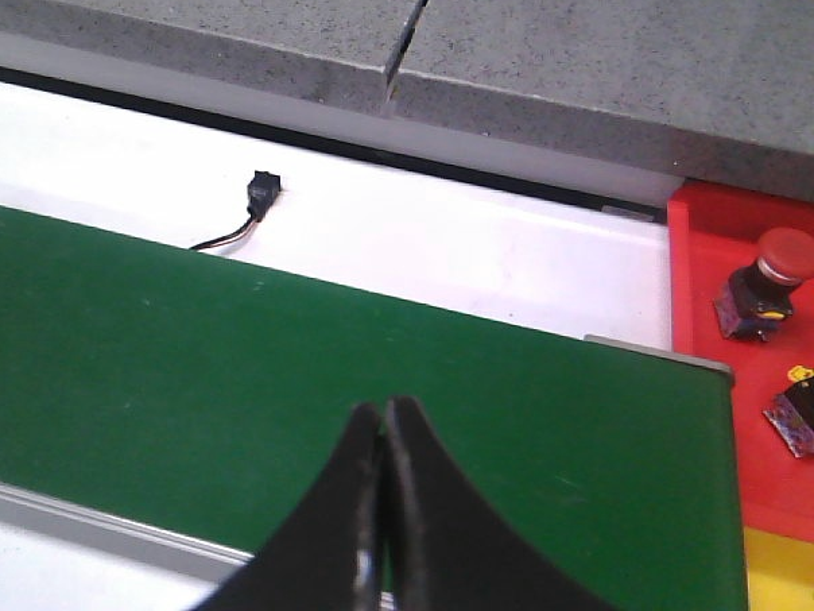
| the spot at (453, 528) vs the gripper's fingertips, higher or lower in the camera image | Lower. |
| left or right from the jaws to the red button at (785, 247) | Right. |
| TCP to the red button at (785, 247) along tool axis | 0.276 meters. |
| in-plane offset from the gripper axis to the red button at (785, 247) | Right: 0.233 meters / down: 0.053 meters. |
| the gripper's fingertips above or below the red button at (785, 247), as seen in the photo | Below. |
